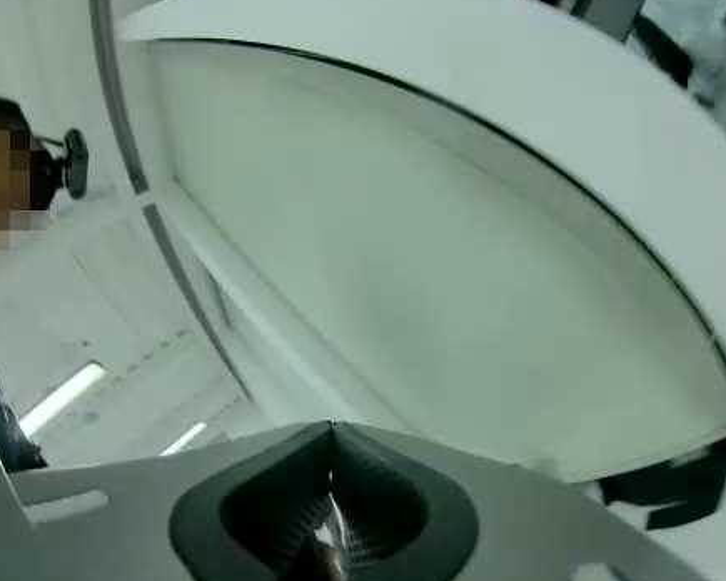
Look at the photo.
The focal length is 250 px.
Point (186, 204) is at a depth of 41.3 inches.
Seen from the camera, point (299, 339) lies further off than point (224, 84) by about 12.6 inches.
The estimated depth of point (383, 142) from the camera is 14.5 inches.
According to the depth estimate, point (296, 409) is 92.0 inches from the camera.
